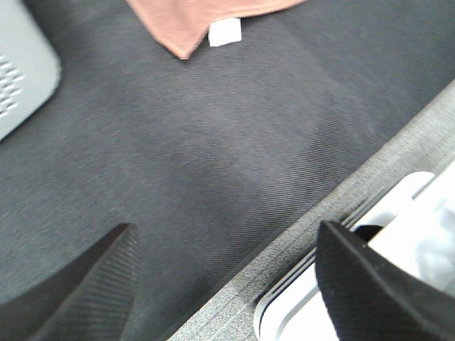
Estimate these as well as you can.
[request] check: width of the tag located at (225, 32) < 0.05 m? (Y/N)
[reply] Y
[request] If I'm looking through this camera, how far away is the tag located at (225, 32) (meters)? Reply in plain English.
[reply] 0.368 m.
